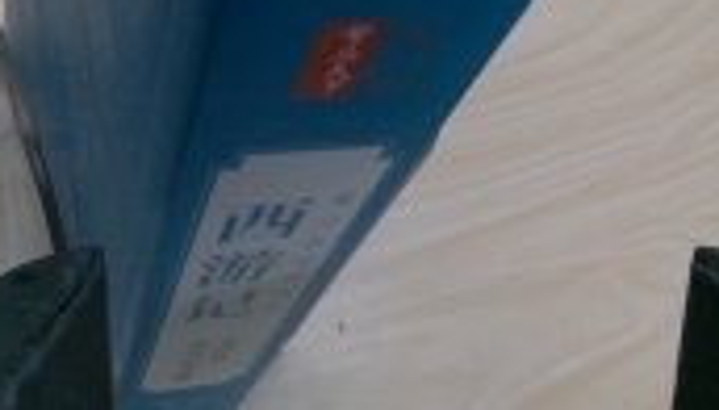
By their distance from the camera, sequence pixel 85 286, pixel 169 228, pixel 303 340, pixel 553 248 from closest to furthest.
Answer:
pixel 85 286
pixel 169 228
pixel 303 340
pixel 553 248

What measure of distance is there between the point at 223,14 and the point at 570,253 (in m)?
0.293

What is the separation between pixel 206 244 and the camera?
0.430ft

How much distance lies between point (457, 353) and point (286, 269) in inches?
7.45

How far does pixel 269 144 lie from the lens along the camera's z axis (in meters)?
0.113

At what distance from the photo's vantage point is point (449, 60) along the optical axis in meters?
0.108

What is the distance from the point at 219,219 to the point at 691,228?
310mm

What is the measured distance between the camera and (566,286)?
0.357 metres

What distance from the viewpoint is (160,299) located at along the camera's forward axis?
0.143m

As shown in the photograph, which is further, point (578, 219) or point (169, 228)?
point (578, 219)

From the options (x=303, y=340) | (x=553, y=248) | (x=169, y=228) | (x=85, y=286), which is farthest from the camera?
(x=553, y=248)

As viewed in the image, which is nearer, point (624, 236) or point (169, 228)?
point (169, 228)

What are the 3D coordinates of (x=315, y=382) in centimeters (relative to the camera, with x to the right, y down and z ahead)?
(-1.5, 6.0, 30.4)

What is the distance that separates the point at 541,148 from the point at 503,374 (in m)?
0.103

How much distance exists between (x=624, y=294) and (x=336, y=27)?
0.960 ft

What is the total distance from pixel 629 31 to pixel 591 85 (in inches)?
1.69

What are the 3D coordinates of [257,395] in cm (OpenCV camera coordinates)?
(-3.4, 6.3, 29.4)

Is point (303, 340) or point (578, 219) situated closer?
point (303, 340)

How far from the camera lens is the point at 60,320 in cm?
8.4

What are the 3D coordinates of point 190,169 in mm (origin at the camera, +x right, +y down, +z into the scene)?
(-21, -4, 112)

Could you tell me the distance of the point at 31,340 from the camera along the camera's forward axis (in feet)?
0.259

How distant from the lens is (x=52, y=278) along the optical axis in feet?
0.297

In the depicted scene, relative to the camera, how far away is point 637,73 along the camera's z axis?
1.389ft
